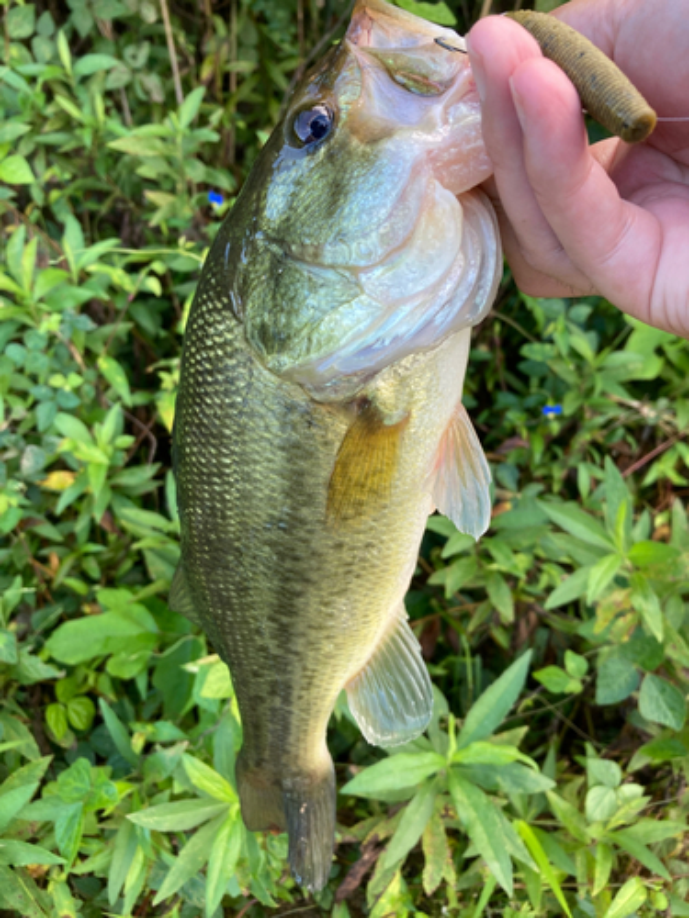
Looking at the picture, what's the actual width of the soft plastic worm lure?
1.3 centimeters.
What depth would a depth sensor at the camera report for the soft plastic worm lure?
23.3 centimeters.
